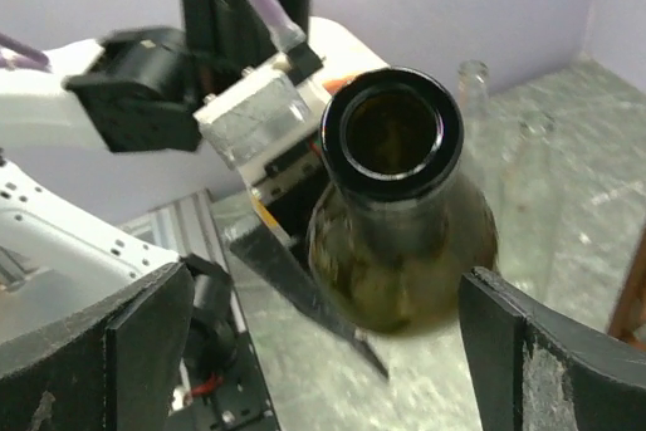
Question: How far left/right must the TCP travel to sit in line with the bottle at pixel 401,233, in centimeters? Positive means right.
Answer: 2.0

